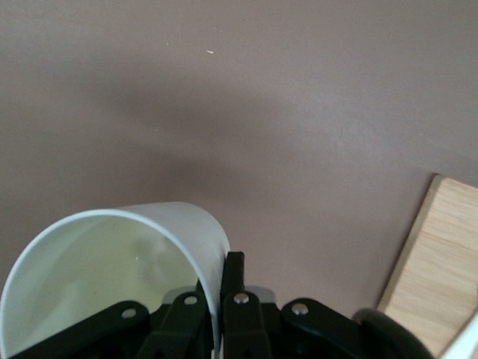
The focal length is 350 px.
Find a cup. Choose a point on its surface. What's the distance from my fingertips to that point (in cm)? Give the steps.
Where the fingertips would meet: pixel (223, 270), depth ~ 16.4 cm
Cup: pixel (96, 259), depth ~ 17.1 cm
Ahead = object depth - fingertip depth = 17.1 - 16.4 = 0.7 cm
Right of the fingertips ~ -6.3 cm
Down from the fingertips ~ -0.2 cm
Straight-line distance = sqrt(ahead**2 + right**2 + down**2) = sqrt(0.7**2 + (-6.3)**2 + (-0.2)**2) = 6.3 cm
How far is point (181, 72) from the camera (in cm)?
31.8
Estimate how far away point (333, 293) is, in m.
0.328
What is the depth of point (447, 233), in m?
0.305
